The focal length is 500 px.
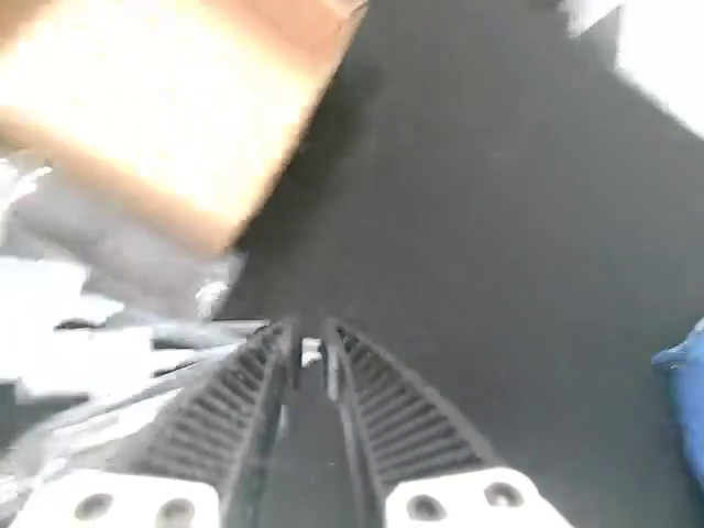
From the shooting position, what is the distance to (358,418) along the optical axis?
0.318ft

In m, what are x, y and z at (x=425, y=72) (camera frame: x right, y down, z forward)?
(0.052, -0.119, 0.316)

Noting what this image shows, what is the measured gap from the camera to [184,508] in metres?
0.074

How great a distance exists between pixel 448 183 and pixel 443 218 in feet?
0.077

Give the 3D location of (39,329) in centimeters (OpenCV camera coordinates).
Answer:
(-12.6, 2.9, 20.7)

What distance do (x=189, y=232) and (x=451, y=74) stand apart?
20.2cm

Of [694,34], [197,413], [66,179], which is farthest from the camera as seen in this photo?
[694,34]

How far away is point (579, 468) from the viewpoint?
28.2 centimetres

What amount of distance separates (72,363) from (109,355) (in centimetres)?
1.4

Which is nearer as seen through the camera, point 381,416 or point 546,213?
point 381,416

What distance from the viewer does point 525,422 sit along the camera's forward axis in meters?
0.278

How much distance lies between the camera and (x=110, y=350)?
0.214m

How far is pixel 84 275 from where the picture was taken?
21.6 cm

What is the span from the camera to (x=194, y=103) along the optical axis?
0.835 ft

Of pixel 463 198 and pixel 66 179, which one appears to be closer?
pixel 66 179

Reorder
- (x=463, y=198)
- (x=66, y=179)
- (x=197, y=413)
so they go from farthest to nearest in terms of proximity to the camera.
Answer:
(x=463, y=198) > (x=66, y=179) > (x=197, y=413)

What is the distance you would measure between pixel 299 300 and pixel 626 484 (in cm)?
21.9

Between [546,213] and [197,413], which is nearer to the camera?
[197,413]

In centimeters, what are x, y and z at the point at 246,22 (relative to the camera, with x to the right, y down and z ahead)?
(-5.4, -13.2, 27.8)

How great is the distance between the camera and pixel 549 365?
11.51 inches

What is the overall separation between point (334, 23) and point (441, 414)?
22.7 centimetres

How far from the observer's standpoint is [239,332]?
0.236 metres

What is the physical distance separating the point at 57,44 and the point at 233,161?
0.098 metres
